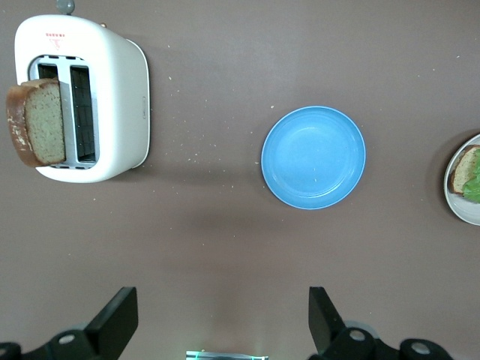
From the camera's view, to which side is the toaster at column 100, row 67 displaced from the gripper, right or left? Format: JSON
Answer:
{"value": "left"}
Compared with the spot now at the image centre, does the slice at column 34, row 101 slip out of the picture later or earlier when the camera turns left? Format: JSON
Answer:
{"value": "later"}
